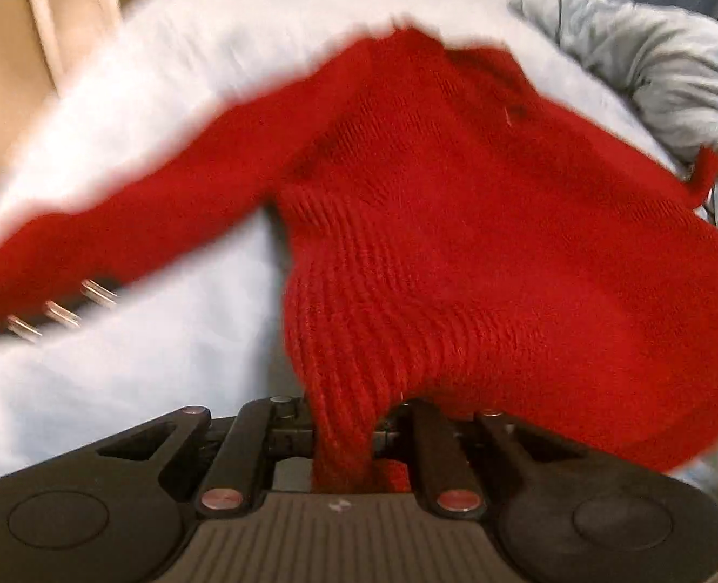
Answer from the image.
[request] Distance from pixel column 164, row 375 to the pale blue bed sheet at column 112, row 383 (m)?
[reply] about 0.040 metres
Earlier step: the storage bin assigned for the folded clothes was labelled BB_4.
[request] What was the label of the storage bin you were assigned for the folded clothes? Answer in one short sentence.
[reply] The storage bin was labelled BB_4.
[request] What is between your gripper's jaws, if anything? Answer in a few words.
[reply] The ribbed edge of a red knit garment
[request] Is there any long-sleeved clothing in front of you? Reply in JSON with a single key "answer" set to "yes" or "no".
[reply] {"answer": "yes"}
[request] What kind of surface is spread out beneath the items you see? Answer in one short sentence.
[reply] It is a pale, whitish-blue fabric surface that looks like a bed sheet.
